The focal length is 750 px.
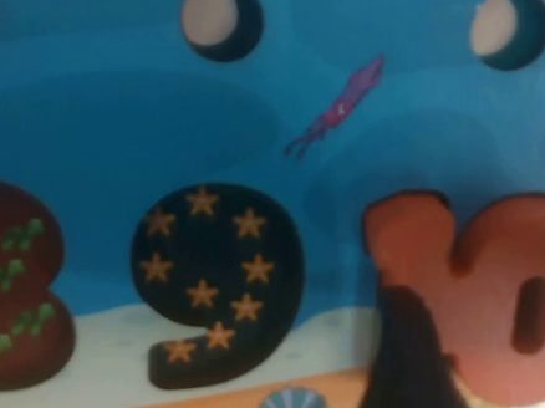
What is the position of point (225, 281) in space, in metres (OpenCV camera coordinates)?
(-0.009, 0.014, 0.137)

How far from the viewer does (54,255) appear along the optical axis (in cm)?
13.2

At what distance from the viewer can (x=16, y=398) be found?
142 mm

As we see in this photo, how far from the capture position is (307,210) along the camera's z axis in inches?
5.21

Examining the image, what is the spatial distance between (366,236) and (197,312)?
34 millimetres

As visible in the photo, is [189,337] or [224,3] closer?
[224,3]

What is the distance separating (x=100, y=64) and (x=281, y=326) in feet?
0.190

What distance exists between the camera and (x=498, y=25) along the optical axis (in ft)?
0.403

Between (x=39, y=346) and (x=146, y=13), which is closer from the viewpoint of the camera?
(x=146, y=13)

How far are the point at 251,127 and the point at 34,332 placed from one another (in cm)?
5.5

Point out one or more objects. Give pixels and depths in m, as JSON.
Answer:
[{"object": "board", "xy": [130, 78], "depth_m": 0.121}]

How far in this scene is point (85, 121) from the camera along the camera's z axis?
123 mm

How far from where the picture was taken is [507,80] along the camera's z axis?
126mm

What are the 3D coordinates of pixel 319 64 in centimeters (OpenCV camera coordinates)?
(0.8, -2.3, 12.3)

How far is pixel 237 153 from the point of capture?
5.01 inches

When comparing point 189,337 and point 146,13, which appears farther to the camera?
point 189,337

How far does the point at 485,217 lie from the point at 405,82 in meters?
0.028

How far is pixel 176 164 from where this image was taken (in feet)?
0.418
